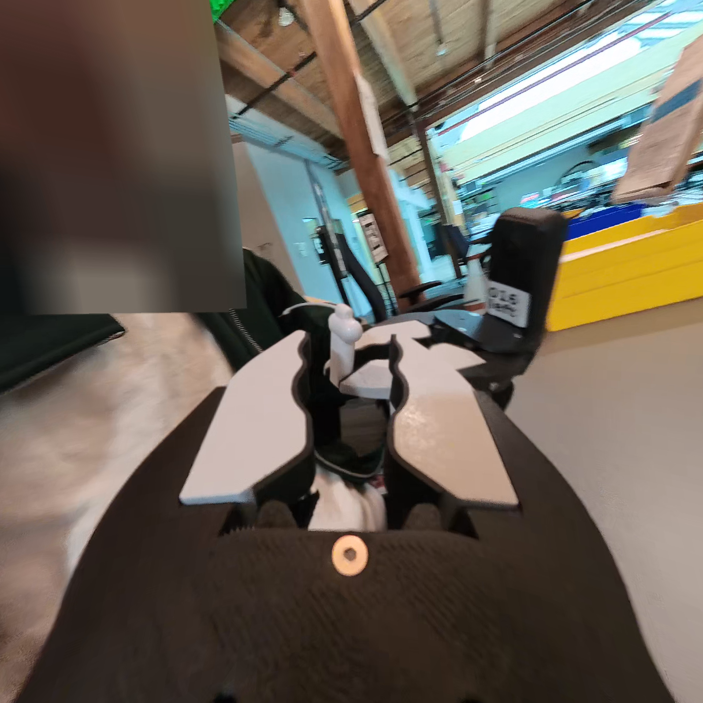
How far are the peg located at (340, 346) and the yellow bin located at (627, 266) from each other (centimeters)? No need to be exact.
about 46 centimetres
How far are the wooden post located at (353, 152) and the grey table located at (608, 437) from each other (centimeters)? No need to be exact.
about 200 centimetres
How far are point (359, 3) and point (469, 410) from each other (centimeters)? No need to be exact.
about 421 centimetres
